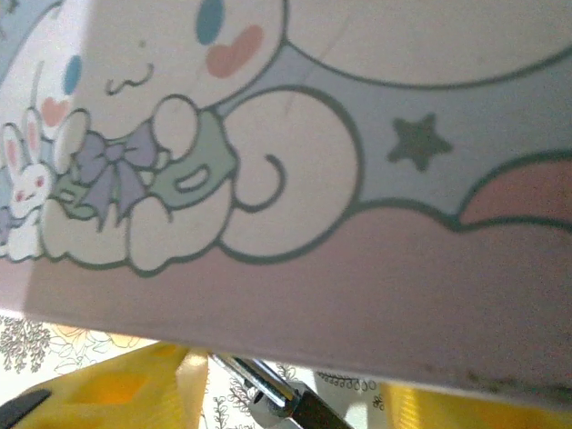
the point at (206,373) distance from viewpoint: 9 cm
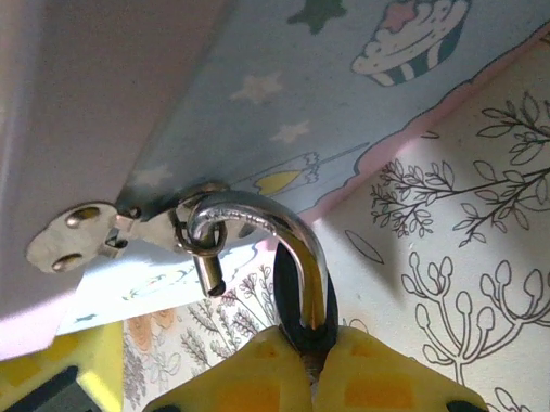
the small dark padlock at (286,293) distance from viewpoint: 9 cm
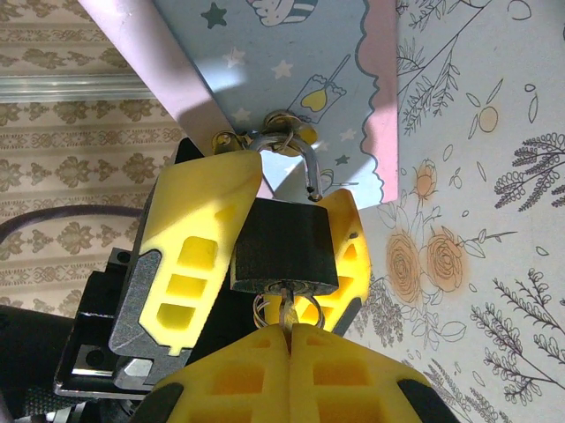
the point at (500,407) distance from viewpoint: 13 cm
